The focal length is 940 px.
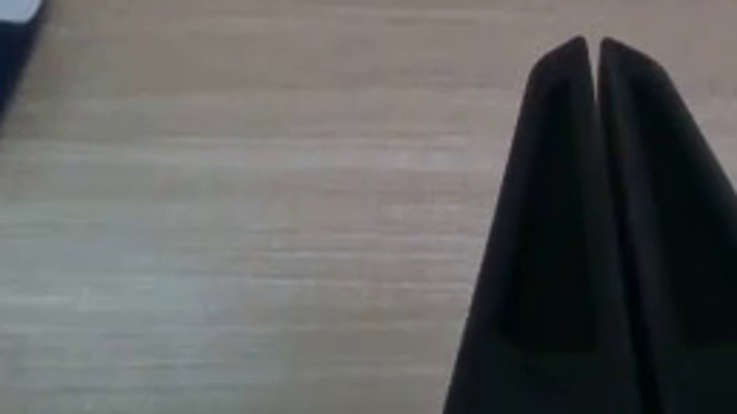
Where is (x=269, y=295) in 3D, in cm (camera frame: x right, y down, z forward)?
(-3.8, 3.5, 39.4)

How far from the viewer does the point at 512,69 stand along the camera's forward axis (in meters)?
0.426

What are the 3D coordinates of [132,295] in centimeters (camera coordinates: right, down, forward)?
(-9.4, 3.5, 40.4)

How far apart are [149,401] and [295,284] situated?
0.070 meters

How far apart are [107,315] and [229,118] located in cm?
10.0

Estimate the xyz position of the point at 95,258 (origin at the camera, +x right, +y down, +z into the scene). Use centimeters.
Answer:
(-11.2, 2.0, 41.5)

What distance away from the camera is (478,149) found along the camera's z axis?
1.346ft

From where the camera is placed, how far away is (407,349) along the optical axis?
1.232ft

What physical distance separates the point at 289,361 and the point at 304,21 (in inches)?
6.62

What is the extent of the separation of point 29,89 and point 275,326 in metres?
0.176

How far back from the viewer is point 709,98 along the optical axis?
15.92 inches

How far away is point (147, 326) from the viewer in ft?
1.304

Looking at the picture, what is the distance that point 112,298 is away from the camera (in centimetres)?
40.5

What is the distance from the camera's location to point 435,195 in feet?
1.324

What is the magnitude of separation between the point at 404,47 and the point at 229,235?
11.9cm

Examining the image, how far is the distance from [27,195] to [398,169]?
0.534 feet

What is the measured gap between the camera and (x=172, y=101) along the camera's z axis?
1.465 ft

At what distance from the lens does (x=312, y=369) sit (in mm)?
379
